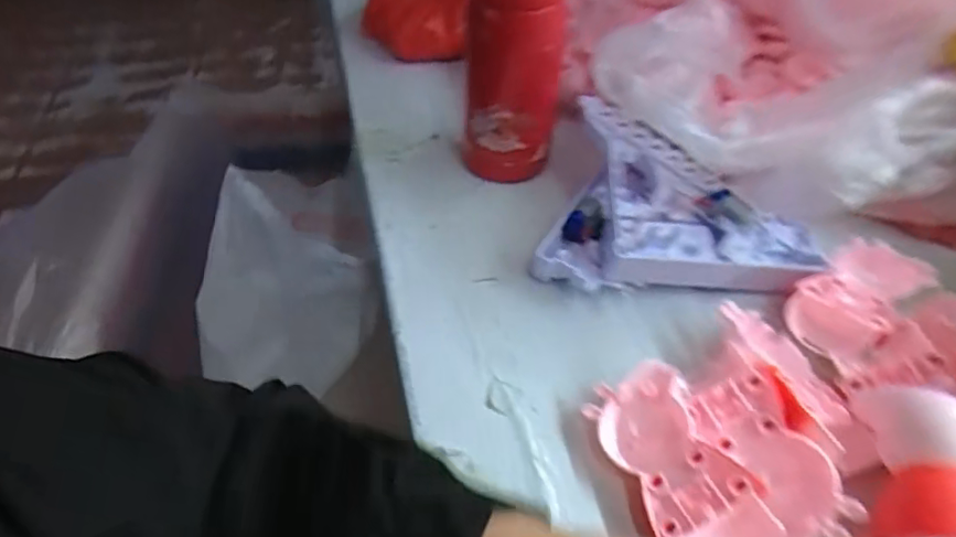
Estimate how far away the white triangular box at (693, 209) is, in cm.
43.1
